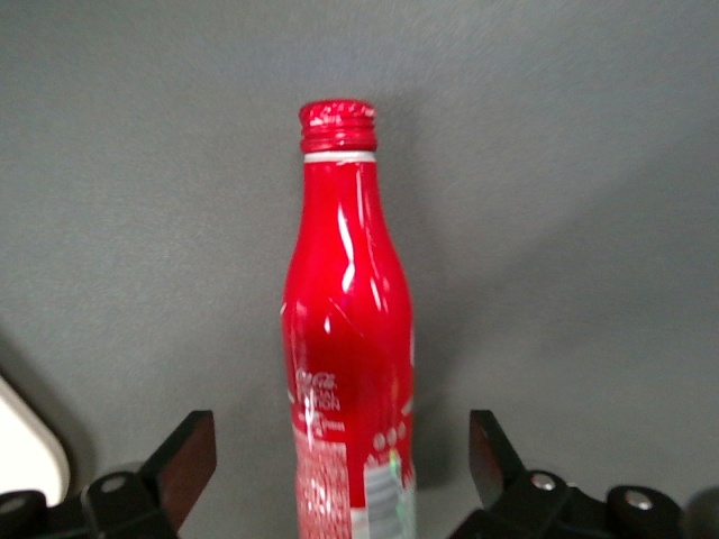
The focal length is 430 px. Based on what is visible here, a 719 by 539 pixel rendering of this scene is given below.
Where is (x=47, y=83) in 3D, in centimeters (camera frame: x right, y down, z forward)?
(-12.9, -7.6, 17.5)

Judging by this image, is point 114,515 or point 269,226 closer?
point 114,515

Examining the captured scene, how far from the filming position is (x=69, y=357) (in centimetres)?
19.7

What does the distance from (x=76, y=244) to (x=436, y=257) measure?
0.156 metres

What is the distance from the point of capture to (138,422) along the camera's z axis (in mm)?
203

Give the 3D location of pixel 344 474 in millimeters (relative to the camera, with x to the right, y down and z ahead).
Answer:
(-7, 70, 146)

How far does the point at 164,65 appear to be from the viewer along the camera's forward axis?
0.567ft

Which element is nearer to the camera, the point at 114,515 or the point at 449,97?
the point at 114,515

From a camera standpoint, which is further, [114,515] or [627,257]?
[627,257]

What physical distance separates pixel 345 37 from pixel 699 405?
223 millimetres

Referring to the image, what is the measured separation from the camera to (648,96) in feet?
0.561

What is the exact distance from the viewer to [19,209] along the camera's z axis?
18.4cm

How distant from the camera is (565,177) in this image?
0.584 feet

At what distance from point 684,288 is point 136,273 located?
239 millimetres

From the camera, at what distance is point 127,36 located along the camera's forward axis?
6.72 inches

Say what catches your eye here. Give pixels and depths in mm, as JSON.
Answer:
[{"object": "bottle", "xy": [336, 454], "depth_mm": 145}]

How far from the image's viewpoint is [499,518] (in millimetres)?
78

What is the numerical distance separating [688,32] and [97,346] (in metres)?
0.280
